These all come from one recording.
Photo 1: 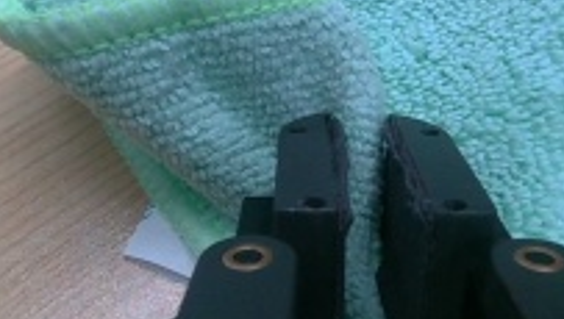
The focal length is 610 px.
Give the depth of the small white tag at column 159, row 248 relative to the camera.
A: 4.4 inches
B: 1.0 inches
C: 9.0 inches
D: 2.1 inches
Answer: A
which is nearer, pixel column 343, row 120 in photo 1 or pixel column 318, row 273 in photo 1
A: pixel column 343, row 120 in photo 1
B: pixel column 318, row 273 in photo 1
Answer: B
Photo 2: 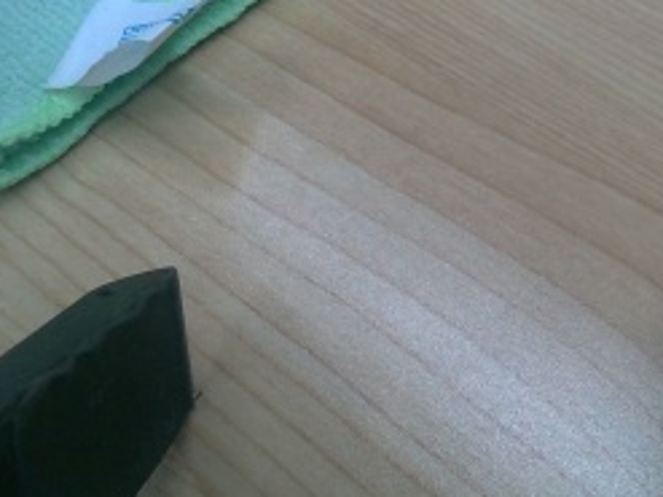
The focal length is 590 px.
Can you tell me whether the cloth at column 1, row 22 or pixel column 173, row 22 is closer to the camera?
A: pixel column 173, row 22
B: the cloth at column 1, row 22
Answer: A
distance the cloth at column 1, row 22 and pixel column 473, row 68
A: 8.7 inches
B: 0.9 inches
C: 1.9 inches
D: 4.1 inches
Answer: D
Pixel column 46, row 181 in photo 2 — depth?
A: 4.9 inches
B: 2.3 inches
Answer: A
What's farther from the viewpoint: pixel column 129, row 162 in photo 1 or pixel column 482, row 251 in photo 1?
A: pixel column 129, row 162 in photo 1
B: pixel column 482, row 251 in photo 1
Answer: A
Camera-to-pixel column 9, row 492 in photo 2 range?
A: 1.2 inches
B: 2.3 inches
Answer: B
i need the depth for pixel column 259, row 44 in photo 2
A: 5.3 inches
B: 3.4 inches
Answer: A
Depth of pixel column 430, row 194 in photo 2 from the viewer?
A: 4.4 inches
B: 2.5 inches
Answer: A
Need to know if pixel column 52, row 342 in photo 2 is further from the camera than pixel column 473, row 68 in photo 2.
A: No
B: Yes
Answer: A
